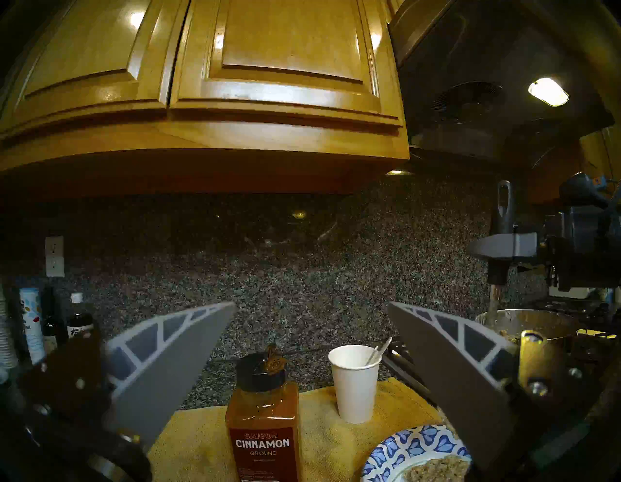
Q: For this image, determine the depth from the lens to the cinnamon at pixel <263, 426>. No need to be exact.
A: Roughly 21 centimeters
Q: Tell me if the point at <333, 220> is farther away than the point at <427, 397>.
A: Yep
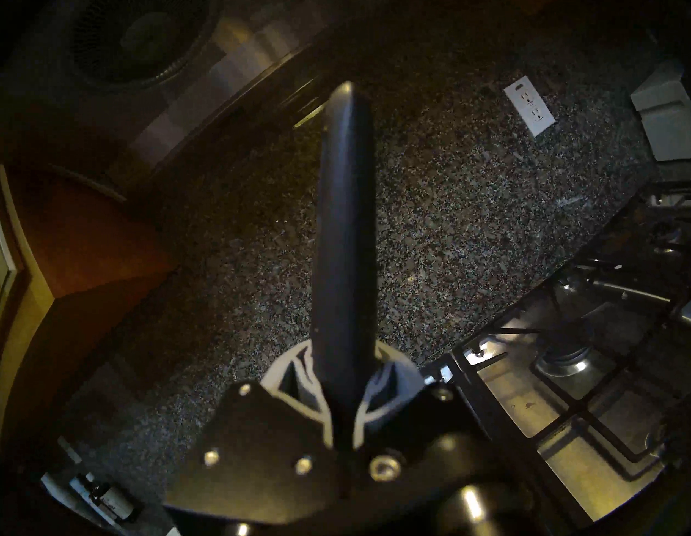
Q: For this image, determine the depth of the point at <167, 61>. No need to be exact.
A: Roughly 30 centimeters
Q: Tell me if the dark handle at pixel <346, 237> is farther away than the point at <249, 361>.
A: Nope
